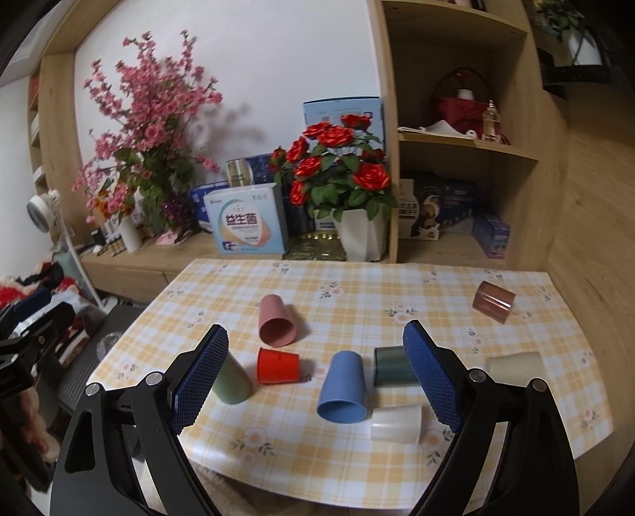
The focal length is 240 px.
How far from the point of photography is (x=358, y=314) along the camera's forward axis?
1.702 feet

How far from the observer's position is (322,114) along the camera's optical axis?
2.436 ft

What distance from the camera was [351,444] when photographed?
281mm

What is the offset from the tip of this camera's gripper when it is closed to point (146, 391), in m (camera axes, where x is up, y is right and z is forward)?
(-0.007, -0.058, -0.069)

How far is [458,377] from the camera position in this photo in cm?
6.9

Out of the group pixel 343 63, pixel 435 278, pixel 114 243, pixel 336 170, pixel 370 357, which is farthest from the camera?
pixel 114 243

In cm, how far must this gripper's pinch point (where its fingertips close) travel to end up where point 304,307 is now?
43.3

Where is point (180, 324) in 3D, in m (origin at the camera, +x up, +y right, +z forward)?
(-0.151, -0.333, 0.537)

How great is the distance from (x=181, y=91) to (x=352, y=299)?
114.8 cm

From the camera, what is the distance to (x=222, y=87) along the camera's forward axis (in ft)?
2.67

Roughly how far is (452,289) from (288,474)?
0.53 metres

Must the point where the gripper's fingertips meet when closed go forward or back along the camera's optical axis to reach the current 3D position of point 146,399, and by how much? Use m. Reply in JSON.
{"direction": "back", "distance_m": 0.072}

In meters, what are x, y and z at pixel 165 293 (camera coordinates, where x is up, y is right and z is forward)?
(-0.093, -0.455, 0.653)

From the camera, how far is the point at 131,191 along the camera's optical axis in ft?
2.98

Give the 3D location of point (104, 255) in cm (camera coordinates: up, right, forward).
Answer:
(5.6, -133.6, 114.3)

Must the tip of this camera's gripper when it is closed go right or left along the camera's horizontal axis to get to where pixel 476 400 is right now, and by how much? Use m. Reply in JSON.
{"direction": "right", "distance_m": 0.051}

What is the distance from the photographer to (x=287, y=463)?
26.1cm

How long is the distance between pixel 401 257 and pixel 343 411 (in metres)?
0.53

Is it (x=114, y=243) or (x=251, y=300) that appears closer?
(x=251, y=300)

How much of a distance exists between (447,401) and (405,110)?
0.92 meters

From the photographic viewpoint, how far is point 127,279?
1020mm

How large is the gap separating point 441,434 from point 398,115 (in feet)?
3.01

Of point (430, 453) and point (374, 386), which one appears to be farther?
point (374, 386)

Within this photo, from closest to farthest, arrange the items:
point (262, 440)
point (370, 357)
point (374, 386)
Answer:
point (262, 440), point (374, 386), point (370, 357)

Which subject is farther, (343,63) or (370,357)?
(343,63)

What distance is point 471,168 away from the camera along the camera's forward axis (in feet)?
2.45

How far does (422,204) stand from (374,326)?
1.599 feet
